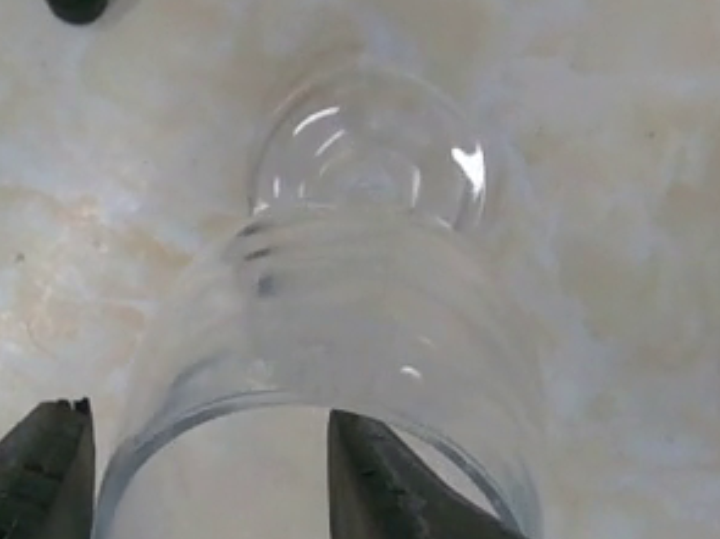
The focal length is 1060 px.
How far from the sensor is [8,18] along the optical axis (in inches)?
11.42

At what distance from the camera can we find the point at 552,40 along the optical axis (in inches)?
12.16

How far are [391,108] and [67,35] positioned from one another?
0.095 metres

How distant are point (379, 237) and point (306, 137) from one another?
3.6 cm

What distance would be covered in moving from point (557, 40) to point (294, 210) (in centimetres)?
8.9

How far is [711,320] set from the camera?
0.330 metres

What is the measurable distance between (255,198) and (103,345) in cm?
6.3

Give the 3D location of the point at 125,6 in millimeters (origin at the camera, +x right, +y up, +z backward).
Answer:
(-67, 75, -293)

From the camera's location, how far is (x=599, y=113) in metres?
0.315

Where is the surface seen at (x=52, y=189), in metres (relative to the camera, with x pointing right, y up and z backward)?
(-0.090, 0.024, -0.301)

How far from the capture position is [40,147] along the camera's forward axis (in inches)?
11.73

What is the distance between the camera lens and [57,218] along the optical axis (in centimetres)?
30.2

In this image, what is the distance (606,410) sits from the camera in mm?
332

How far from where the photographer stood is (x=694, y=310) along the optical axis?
32.9 cm

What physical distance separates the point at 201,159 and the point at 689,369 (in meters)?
0.160

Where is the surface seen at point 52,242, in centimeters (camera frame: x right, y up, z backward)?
(-9.1, 0.8, -30.3)

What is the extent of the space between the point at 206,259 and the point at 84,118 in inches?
2.13

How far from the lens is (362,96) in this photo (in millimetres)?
306
